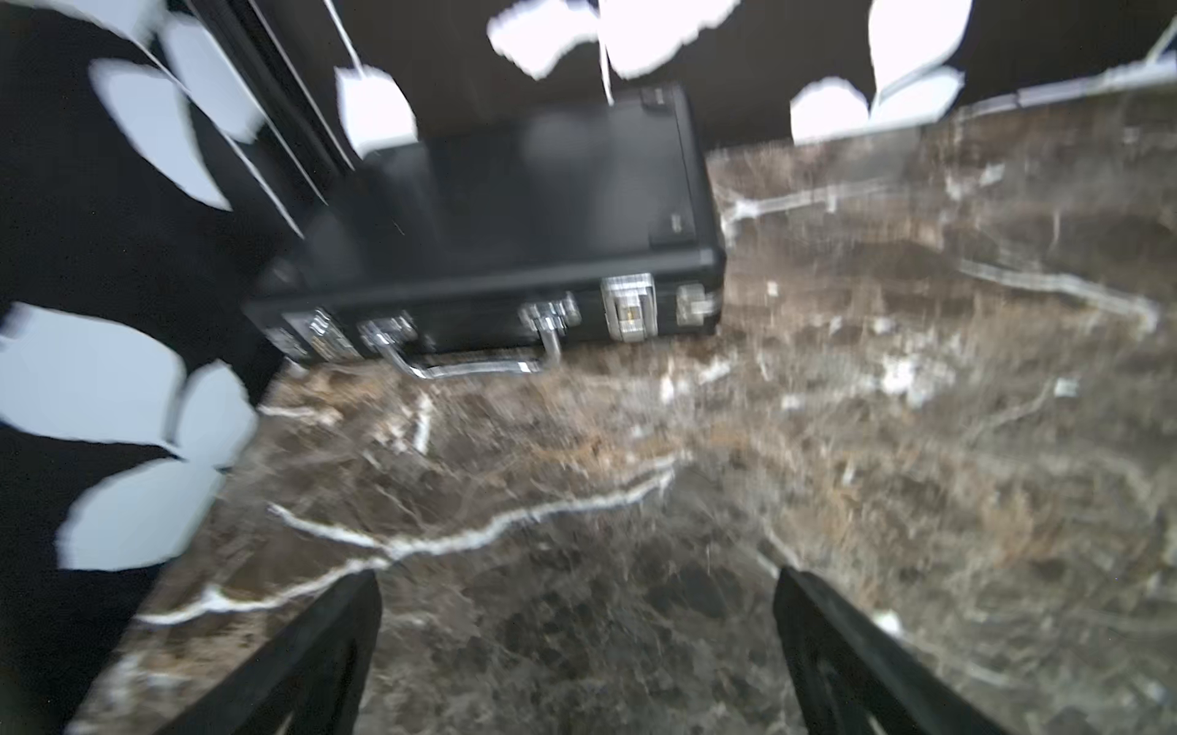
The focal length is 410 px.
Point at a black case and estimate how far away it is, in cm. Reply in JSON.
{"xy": [510, 209], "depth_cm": 26.4}
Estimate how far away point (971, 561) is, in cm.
15.8
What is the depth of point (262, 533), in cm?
22.6
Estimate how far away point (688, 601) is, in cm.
16.8
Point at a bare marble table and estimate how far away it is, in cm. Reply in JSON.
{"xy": [893, 445], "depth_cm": 19.0}
